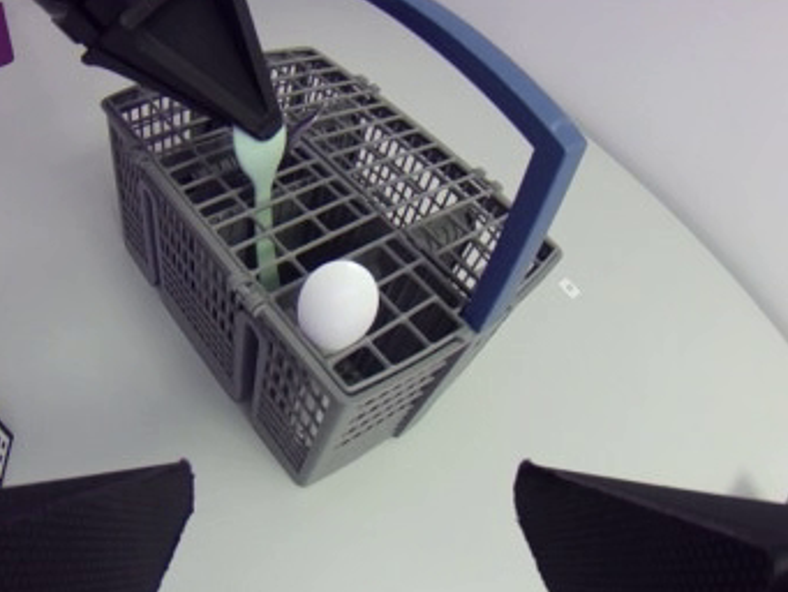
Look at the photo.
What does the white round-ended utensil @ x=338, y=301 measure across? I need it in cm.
From the image, the width of the white round-ended utensil @ x=338, y=301 is estimated at 2.8 cm.
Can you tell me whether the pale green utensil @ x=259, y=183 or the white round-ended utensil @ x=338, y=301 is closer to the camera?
Between the white round-ended utensil @ x=338, y=301 and the pale green utensil @ x=259, y=183, the nearer to the camera turns out to be the white round-ended utensil.
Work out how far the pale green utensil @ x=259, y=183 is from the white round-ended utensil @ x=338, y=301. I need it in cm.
In the real scene, the pale green utensil @ x=259, y=183 and the white round-ended utensil @ x=338, y=301 are separated by 7.3 cm, point to point.
